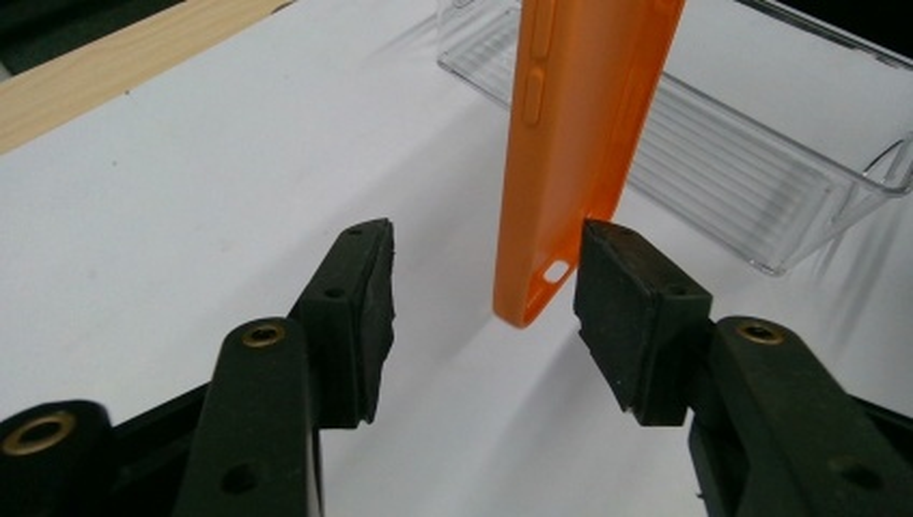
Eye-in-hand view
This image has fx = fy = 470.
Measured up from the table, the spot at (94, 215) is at 0cm.
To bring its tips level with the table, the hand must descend 11cm.
